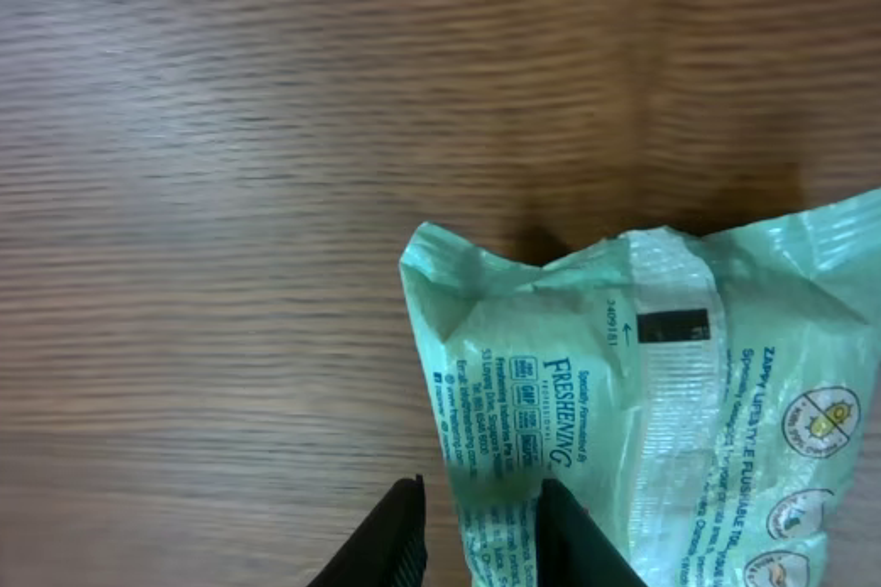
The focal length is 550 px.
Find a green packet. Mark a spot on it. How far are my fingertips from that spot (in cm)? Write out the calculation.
Where the fingertips would meet: pixel (479, 504), depth ≈ 9.5 cm
Green packet: pixel (651, 366), depth ≈ 8.5 cm
Forward = object depth - fingertip depth = 8.5 - 9.5 = -1.0 cm
Right of the fingertips ≈ 2.7 cm
Down from the fingertips ≈ -2.5 cm
Straight-line distance = √(forward² + right² + down²) = √((-1.0)² + 2.7² + (-2.5)²) = 3.8 cm
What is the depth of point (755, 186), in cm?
10.2
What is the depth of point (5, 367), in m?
0.144
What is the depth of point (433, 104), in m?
0.105
